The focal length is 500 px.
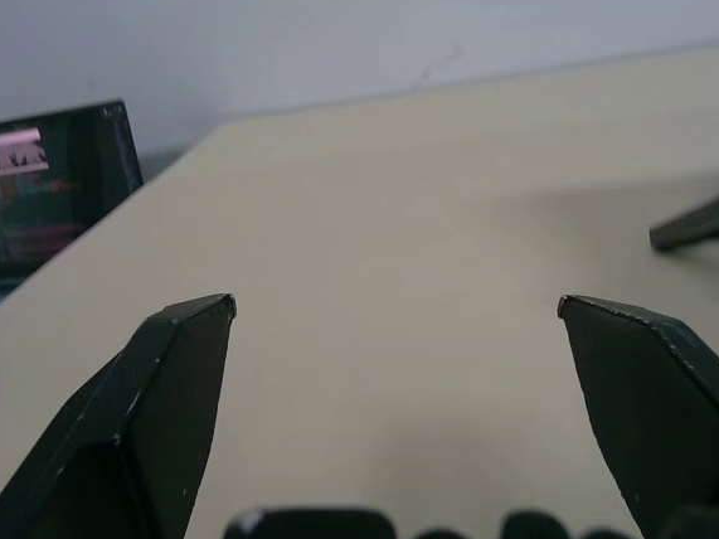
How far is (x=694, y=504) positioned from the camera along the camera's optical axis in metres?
0.07

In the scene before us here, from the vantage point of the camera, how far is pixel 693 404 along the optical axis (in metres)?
0.07

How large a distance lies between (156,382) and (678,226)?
0.26 meters

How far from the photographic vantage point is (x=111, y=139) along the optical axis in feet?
2.37

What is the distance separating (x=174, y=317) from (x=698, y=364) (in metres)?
0.08

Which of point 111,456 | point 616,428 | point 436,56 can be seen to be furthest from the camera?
point 436,56

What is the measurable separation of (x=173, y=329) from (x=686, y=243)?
0.882 feet

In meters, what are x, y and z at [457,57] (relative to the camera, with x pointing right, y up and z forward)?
(0.138, 0.299, 0.696)

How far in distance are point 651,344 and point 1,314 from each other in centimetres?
41.7

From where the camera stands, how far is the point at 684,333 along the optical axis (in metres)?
0.07

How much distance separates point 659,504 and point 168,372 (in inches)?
2.90

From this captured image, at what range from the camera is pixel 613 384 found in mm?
85

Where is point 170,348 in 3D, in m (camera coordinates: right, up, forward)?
(-0.027, -0.011, 0.071)

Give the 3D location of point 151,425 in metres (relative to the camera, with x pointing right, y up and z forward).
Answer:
(-0.027, -0.020, 0.065)

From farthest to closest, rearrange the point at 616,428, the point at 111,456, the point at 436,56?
the point at 436,56
the point at 616,428
the point at 111,456

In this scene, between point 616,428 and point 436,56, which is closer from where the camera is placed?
point 616,428

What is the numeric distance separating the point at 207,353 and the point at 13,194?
86.1 cm

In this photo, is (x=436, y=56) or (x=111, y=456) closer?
(x=111, y=456)

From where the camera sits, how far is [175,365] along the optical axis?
0.235 ft

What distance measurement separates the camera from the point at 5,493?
55mm

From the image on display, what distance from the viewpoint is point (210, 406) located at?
8.8 centimetres

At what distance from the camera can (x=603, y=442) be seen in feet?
0.29
